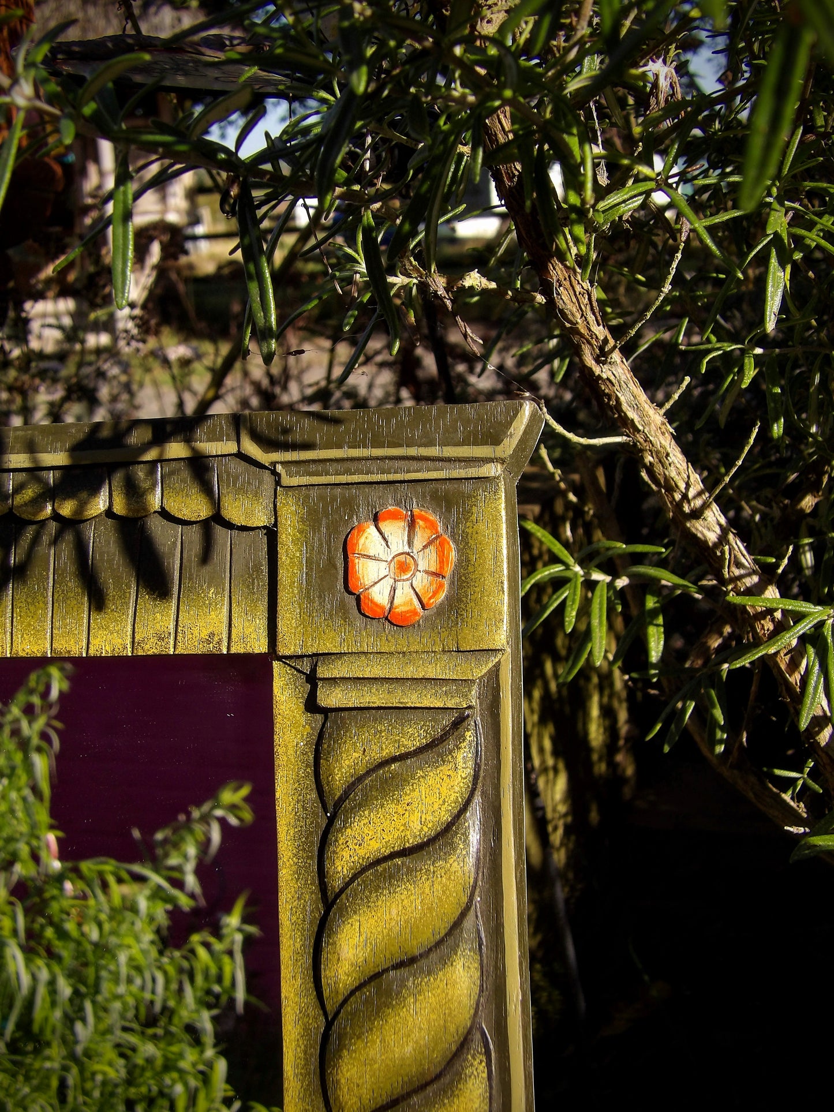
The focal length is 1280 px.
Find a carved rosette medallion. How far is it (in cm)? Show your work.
Pixel: (398, 564)
Edge pixels: (387, 620), (411, 509)
Size in the image = √((411 − 387)² + (620 − 509)²) = 114 px
True size ≈ 3.2 cm
Distance = focal length × true size / size in the image = 1280 × 3.2 / 114 = 35.9 cm
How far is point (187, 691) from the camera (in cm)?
39.4
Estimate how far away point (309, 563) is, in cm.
36.8
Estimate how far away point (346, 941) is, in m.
0.363
